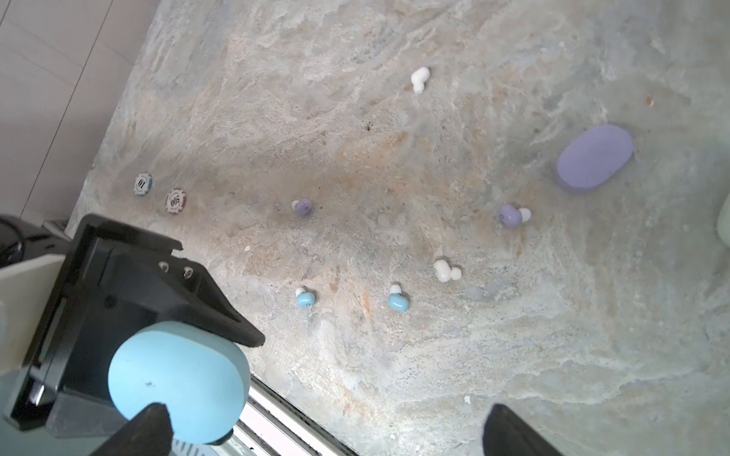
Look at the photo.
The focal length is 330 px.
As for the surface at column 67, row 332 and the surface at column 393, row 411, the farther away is the surface at column 393, row 411.
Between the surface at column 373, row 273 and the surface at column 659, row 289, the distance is 24.4 cm.
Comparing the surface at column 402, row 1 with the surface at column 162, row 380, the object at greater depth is the surface at column 402, row 1.
